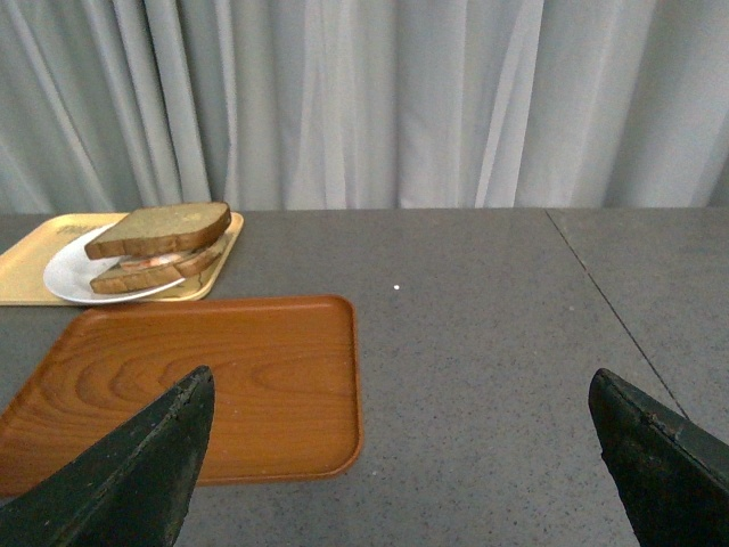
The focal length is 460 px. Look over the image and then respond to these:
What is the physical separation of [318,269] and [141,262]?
0.21 meters

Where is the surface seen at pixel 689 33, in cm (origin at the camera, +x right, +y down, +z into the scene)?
(42.4, -32.0, 58.7)

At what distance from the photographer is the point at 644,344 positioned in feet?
1.52

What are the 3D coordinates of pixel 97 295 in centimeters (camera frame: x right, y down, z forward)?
(-31.0, 2.0, 52.2)

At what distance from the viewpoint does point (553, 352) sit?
45.4 centimetres

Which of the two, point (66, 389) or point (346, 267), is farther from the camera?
point (346, 267)

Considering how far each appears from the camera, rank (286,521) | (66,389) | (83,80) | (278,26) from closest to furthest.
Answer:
(286,521) < (66,389) < (278,26) < (83,80)

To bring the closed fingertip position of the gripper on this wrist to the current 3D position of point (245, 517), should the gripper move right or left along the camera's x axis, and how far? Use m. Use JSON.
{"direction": "left", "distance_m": 0.093}

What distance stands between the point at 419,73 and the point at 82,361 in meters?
0.53

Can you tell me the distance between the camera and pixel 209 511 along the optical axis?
324 millimetres

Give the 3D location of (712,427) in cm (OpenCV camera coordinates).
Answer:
(29.2, 12.5, 37.8)

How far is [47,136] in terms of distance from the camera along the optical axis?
0.69 metres

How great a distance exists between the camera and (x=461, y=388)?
41.5cm

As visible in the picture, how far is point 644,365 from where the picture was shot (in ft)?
1.44

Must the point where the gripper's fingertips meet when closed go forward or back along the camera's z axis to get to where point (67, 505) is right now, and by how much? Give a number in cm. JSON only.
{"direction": "back", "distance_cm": 3.9}

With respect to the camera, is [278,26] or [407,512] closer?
[407,512]

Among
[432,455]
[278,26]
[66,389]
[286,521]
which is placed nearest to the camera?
[286,521]

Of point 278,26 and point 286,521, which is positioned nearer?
point 286,521

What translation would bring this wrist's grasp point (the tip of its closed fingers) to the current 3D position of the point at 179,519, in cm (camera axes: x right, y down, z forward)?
(-4.3, 2.3, -1.5)

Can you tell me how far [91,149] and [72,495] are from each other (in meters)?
0.77

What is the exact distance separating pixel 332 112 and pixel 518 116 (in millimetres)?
261

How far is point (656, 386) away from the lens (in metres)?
0.42

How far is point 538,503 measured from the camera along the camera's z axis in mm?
325

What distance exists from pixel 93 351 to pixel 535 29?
632 mm

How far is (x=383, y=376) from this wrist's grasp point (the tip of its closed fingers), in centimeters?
33.5

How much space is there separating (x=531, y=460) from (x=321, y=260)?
0.36 metres

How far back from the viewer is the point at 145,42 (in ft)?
1.96
